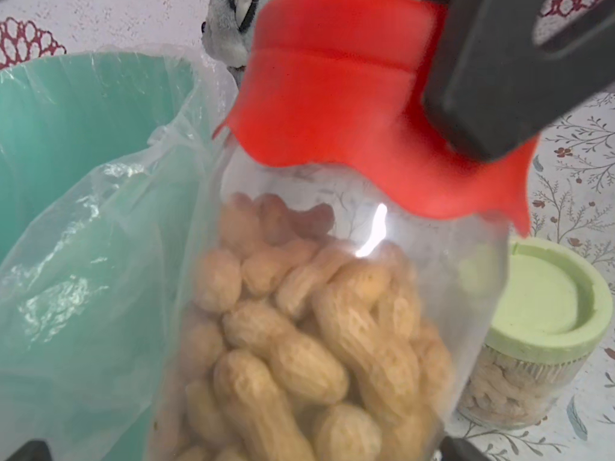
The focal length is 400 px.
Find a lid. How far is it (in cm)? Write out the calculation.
Position in the image: (555, 309)
Edge pixels: (539, 363), (569, 249)
Apparent span = sqrt((569 - 539)**2 + (363 - 249)**2) = 118 px
True span ~ 7.4 cm
Depth = focal length * true span / apparent span = 400 * 7.4 / 118 = 25.1 cm
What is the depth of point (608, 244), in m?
0.407
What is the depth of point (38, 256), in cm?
14.3
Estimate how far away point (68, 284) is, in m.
0.150
